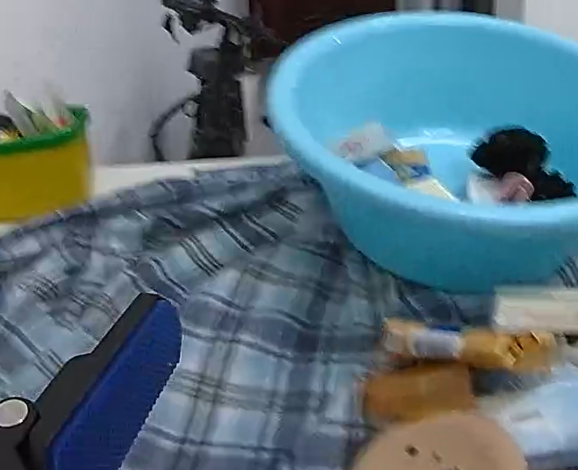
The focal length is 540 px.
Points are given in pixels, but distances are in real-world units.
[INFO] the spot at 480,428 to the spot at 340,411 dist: 8 cm
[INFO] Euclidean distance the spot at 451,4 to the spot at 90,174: 266 cm
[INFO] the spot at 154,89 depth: 193 cm
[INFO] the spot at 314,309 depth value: 37 cm
